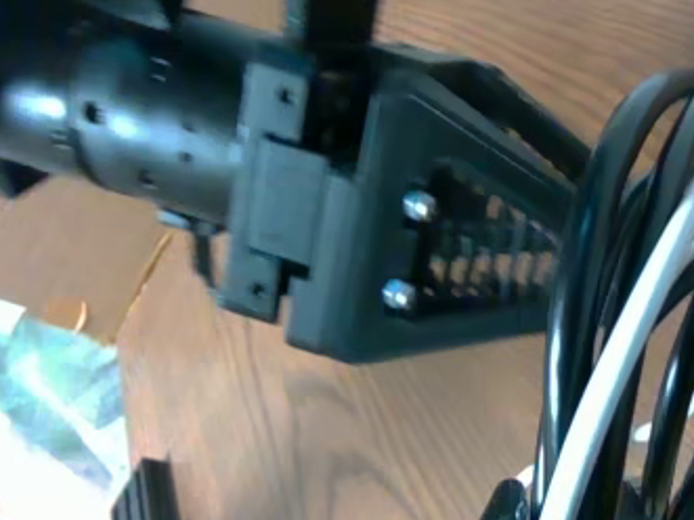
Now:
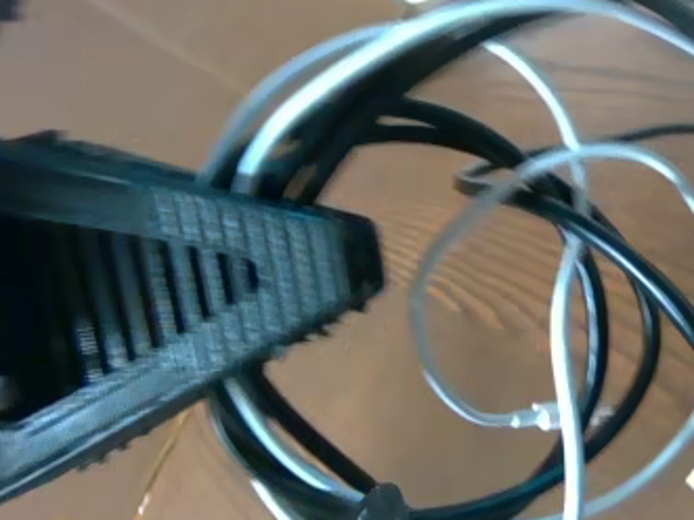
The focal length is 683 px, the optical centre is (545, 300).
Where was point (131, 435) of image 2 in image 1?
moved
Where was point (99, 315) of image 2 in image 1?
moved
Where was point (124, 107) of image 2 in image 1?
out of view
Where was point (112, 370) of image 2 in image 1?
moved
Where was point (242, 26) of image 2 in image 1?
out of view
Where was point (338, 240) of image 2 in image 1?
moved
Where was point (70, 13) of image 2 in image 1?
out of view
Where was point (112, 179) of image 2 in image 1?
moved
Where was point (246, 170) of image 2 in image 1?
moved
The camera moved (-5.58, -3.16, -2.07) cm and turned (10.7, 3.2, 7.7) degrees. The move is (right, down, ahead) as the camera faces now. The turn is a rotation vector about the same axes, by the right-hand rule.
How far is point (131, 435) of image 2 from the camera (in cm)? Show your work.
Same point in image 1: it moved, so can't triangulate
Depth ≈ 11.8 cm
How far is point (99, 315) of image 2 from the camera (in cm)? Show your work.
Same point in image 1: it moved, so can't triangulate
Depth ≈ 11.5 cm
